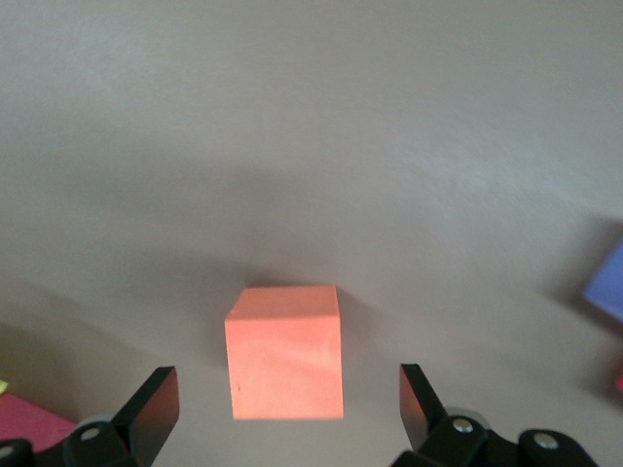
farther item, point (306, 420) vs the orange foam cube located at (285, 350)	point (306, 420)
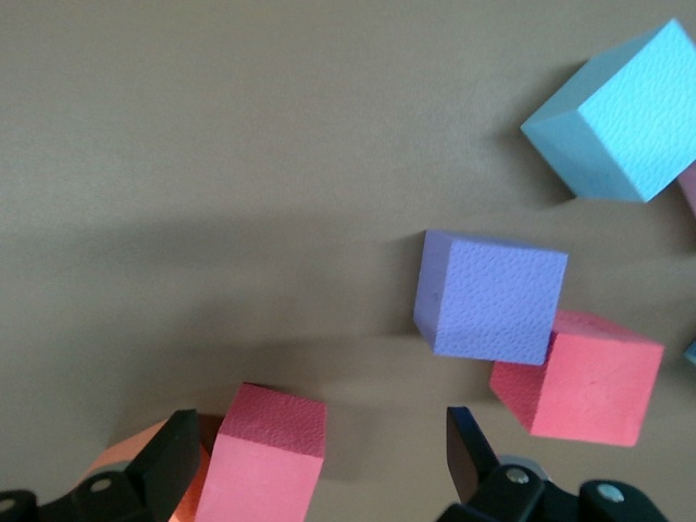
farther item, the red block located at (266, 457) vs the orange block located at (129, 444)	the orange block
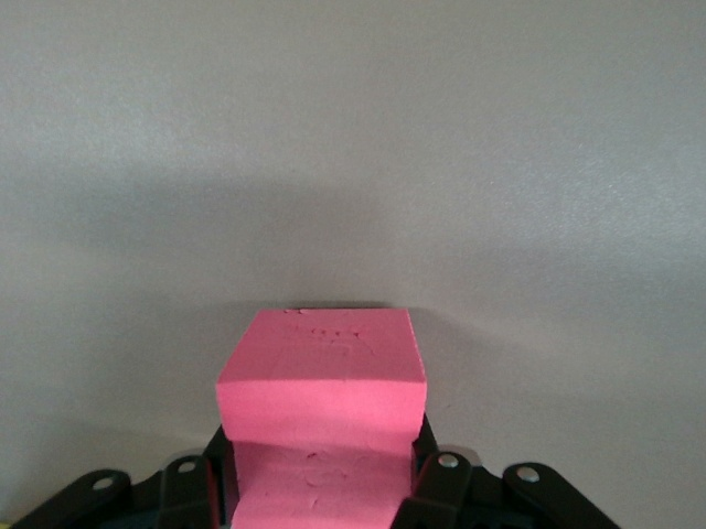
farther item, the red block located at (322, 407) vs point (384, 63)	point (384, 63)
